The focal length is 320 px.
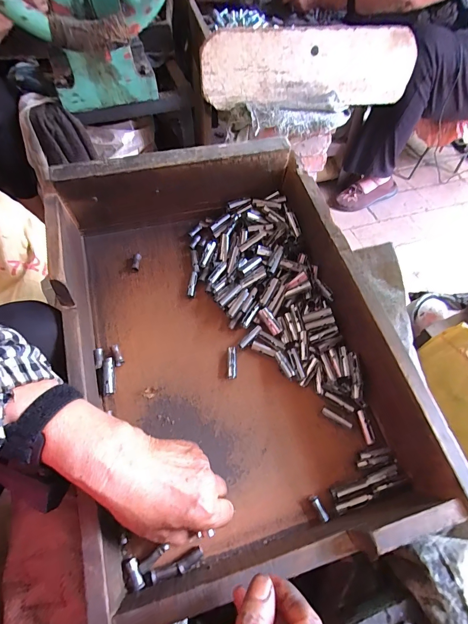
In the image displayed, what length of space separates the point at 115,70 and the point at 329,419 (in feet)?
2.542

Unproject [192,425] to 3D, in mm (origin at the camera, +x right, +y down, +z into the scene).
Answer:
(-47, 129, 364)

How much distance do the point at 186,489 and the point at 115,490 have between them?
0.056 metres

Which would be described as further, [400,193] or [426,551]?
[400,193]

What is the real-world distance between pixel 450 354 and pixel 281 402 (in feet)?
0.873

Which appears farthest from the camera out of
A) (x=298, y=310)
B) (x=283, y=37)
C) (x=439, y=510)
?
(x=283, y=37)

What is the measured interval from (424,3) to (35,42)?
3.243ft

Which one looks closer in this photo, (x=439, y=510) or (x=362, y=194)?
(x=439, y=510)

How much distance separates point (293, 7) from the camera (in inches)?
36.88

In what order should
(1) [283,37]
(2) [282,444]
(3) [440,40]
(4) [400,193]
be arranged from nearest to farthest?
(2) [282,444], (1) [283,37], (3) [440,40], (4) [400,193]

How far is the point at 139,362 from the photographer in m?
0.395

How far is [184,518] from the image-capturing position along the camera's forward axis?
258 mm

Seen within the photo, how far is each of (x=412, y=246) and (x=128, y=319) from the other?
1.005m

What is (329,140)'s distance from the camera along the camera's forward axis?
0.849 metres

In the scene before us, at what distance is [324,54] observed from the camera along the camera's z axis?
724 millimetres

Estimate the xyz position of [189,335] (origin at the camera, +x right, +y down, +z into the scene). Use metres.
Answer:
(-0.057, 0.031, 0.415)

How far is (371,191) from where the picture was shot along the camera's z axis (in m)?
1.130

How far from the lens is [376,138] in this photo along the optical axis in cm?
100.4

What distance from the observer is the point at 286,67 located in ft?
2.403

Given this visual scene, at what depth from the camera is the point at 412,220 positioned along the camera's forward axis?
1.127 metres

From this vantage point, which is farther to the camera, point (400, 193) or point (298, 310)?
point (400, 193)

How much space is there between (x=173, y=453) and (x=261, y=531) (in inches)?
5.24

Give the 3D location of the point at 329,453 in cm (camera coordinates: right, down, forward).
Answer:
(10.7, 15.8, 36.0)
